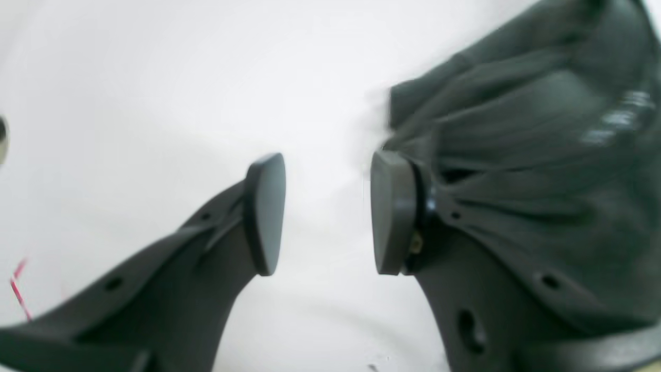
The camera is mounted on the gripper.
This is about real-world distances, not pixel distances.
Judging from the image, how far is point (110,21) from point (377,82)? Roughly 10.3 inches in a straight line.
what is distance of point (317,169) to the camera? 9.0 inches or so.
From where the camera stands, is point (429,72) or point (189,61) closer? The nearer one is point (429,72).
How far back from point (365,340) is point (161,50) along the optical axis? Roughly 1.5 inches.
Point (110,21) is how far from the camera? The camera is 10.7 inches from point (110,21).
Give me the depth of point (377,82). Roughly 8.5 inches.
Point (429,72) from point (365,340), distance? I get 8.2 inches.
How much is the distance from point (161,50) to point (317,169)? About 7.1 inches.
